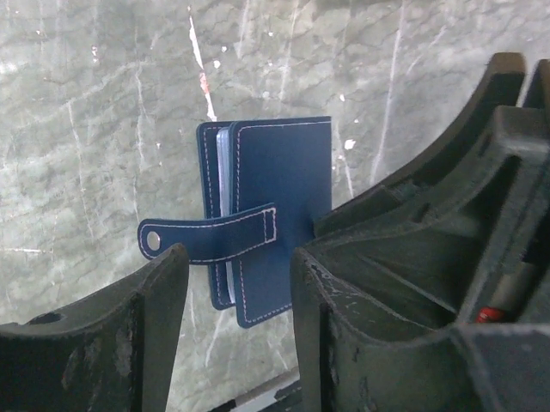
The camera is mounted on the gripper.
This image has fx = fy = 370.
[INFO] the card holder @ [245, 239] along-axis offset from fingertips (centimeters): 2.1
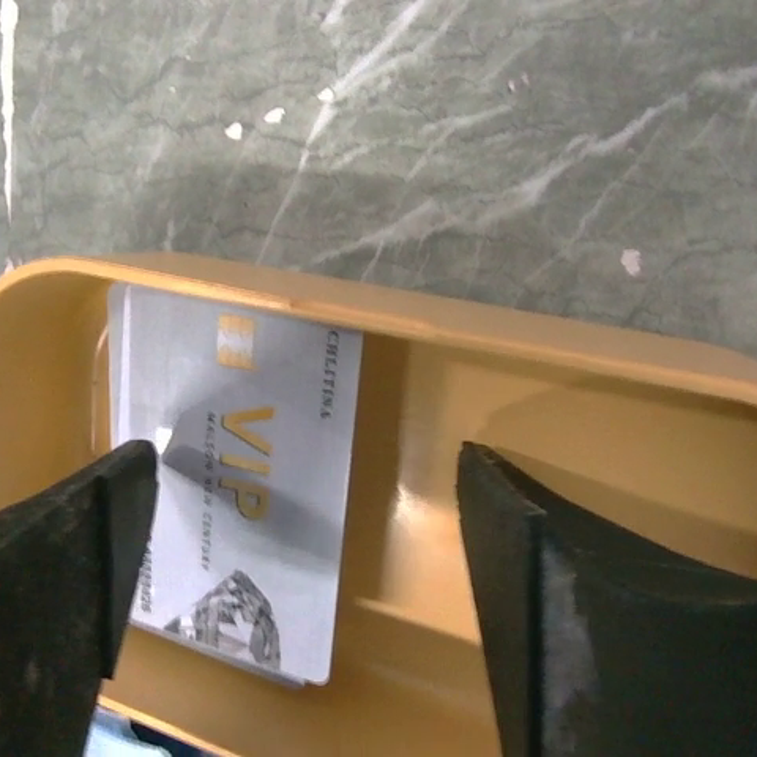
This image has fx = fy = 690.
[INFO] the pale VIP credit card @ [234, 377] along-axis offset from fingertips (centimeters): 1.0
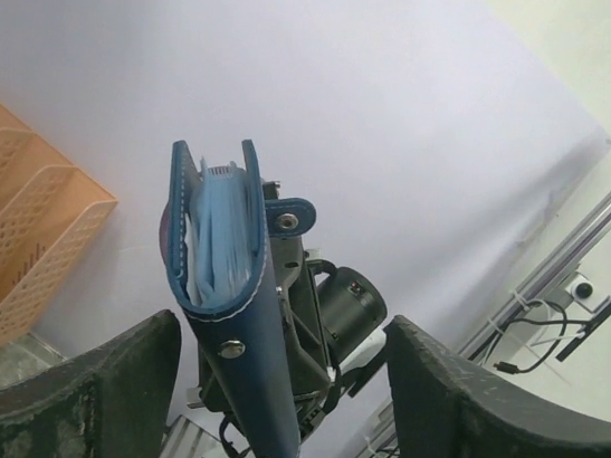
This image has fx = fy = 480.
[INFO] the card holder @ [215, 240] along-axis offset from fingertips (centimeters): 0.6
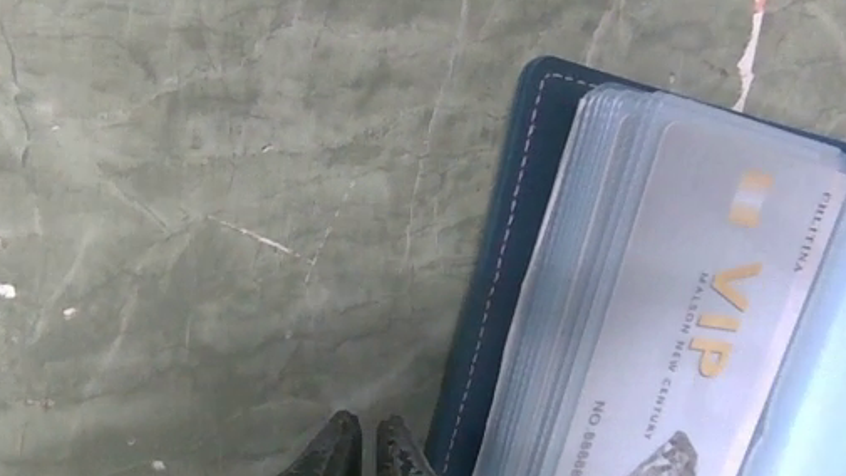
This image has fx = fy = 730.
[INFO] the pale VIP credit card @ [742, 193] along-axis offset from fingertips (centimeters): 3.9
